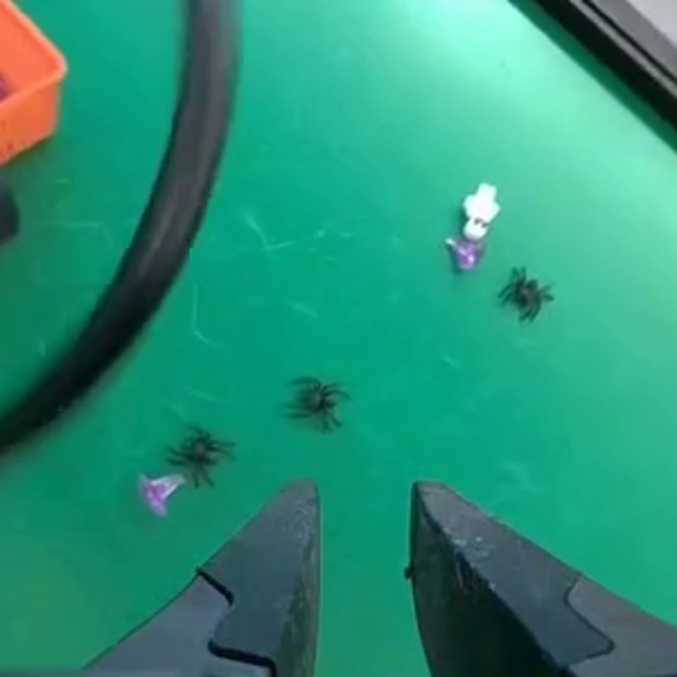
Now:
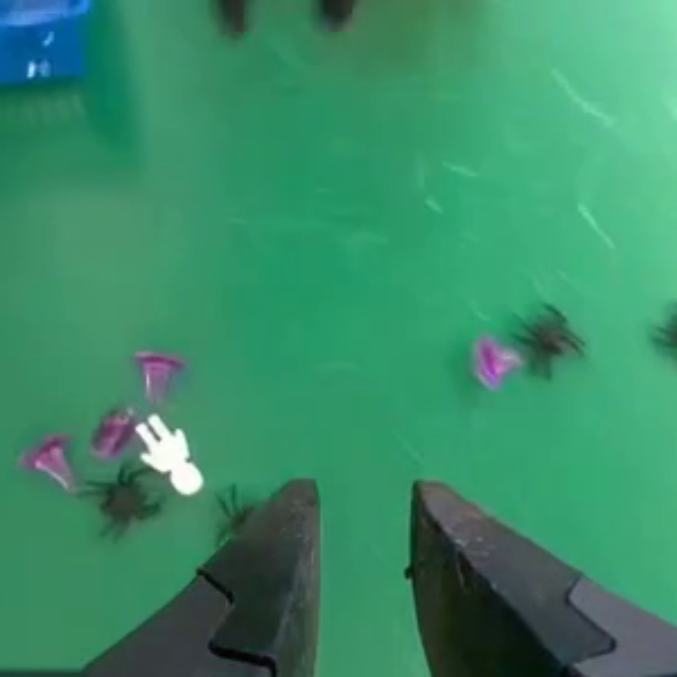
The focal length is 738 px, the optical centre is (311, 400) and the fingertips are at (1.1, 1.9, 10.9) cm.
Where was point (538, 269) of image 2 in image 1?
[173, 396]
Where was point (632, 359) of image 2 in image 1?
[277, 441]
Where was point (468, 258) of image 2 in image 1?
[113, 412]
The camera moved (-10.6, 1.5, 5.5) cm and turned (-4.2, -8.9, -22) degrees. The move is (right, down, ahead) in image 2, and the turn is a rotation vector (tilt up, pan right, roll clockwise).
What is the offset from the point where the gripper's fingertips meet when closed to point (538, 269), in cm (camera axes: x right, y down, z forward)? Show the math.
In image 1: (173, 396)
Lens distortion: small
With the camera's turn undone = (173, 396) rotated by (4.2, 8.9, 22) degrees = (308, 314)
Parallax in x = 308 − 538 = -230 px
Pixels from centre = 308 − 311 = -3 px
Depth = (focal length × move right − pixels from centre × move ahead) ÷ parallax = (738 × (-10.6) − (-3) × 5.5) ÷ (-230) = (-7822.8 − (-16.5)) ÷ (-230) = -7806.3 ÷ (-230) = 33.9 cm
Right of the camera = (x − centre x) × depth ÷ focal length = (538 − 311) × 33.9 ÷ 738 = 10.4 cm
Down from the camera = (y − centre y) × depth ÷ focal length = (269 − 400) × 33.9 ÷ 738 = -6.0 cm
From the fingertips = (right, down, depth) − fingertips = (10.4, -6.0, 33.9) − (1.1, 1.9, 10.9) = (9.3, -7.9, 23.0) cm
Between the fingers? no
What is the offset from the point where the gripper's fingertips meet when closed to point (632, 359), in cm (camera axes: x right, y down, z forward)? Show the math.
In image 1: (277, 441)
Lens distortion: small
With the camera's turn undone = (277, 441) rotated by (4.2, 8.9, 22) degrees = (387, 394)
Parallax in x = 387 − 632 = -245 px
Pixels from centre = 387 − 311 = 76 px
Depth = (focal length × move right − pixels from centre × move ahead) ÷ parallax = (738 × (-10.6) − 76 × 5.5) ÷ (-245) = (-7822.8 − 418) ÷ (-245) = -8240.8 ÷ (-245) = 33.6 cm
Right of the camera = (x − centre x) × depth ÷ focal length = (632 − 311) × 33.6 ÷ 738 = 14.6 cm
Down from the camera = (y − centre y) × depth ÷ focal length = (359 − 400) × 33.6 ÷ 738 = -1.9 cm
From the fingertips = (right, down, depth) − fingertips = (14.6, -1.9, 33.6) − (1.1, 1.9, 10.9) = (13.5, -3.8, 22.7) cm
Between the fingers? no
